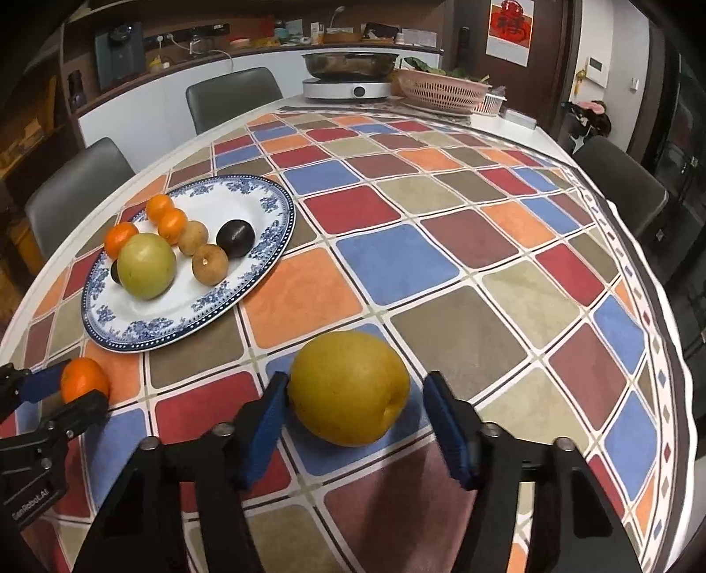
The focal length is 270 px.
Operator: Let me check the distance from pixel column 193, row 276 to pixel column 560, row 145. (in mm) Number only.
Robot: 2285
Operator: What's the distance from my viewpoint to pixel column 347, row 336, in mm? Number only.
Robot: 108
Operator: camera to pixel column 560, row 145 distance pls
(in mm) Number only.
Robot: 1322
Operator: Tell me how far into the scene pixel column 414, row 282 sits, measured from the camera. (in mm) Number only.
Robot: 178
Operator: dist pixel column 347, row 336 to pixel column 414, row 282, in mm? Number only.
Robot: 86
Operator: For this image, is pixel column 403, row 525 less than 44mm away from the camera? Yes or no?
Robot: no
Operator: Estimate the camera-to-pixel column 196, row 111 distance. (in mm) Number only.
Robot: 555
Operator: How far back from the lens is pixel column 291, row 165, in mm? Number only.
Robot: 294
